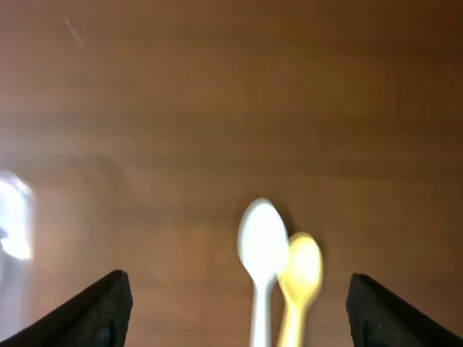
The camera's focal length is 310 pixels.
**Question:** aligned with the white spoon at x=263, y=240 within 4 cm? (yes/no)
**Answer:** no

